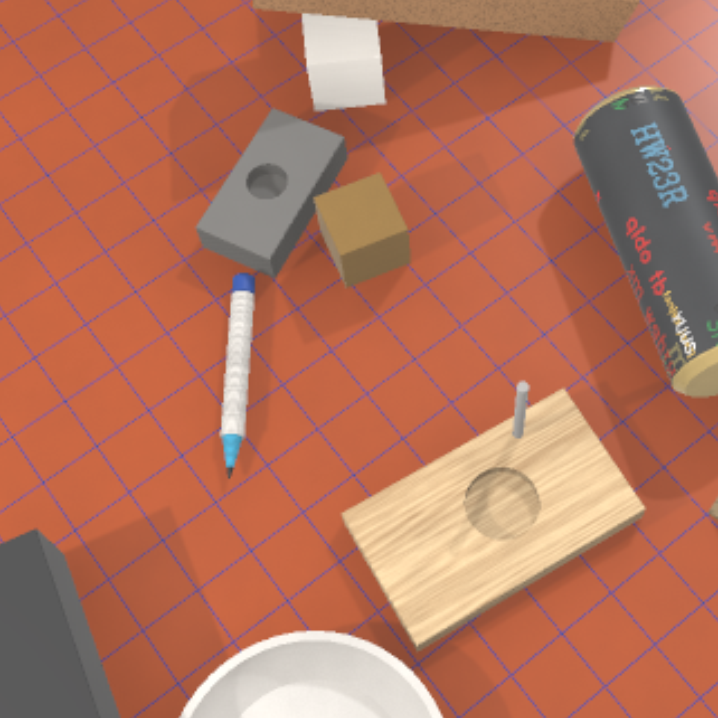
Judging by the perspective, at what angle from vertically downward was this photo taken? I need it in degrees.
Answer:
Approx. 24 degrees.
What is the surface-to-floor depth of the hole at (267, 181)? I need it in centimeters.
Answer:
Approx. 0.9 centimeters.
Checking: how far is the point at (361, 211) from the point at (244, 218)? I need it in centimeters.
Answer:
Approx. 5.5 centimeters.
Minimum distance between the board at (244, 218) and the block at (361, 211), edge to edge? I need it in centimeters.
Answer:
Approx. 0.7 centimeters.
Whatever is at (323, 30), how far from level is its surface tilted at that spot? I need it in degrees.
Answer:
Approx. 0 degrees.
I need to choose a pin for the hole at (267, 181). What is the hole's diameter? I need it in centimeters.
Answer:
Approx. 1.9 centimeters.
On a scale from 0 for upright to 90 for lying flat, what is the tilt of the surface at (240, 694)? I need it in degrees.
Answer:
Approx. 46 degrees.
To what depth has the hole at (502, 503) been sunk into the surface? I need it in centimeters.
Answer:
Approx. 0.7 centimeters.
